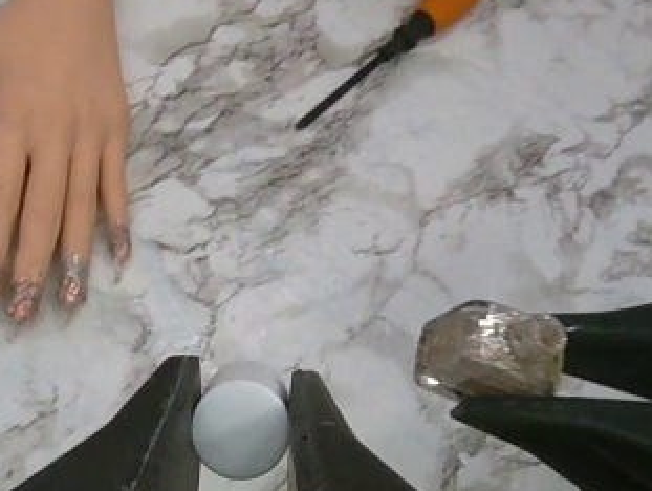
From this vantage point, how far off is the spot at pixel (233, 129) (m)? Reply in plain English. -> The spot at pixel (233, 129) sits about 0.46 metres away.
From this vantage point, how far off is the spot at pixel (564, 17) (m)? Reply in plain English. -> The spot at pixel (564, 17) sits about 0.61 metres away.
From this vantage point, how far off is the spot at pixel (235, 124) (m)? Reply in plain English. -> The spot at pixel (235, 124) sits about 0.46 metres away.
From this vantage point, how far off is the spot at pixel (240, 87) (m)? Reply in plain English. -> The spot at pixel (240, 87) sits about 0.47 metres away.
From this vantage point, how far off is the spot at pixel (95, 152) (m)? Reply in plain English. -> The spot at pixel (95, 152) sits about 0.39 metres away.
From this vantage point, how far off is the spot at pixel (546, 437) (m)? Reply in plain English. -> The spot at pixel (546, 437) sits about 0.25 metres away.
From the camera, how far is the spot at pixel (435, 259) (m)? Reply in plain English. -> Its depth is about 0.47 metres.
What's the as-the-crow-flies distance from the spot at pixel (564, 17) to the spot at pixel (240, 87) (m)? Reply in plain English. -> They're about 0.27 metres apart.
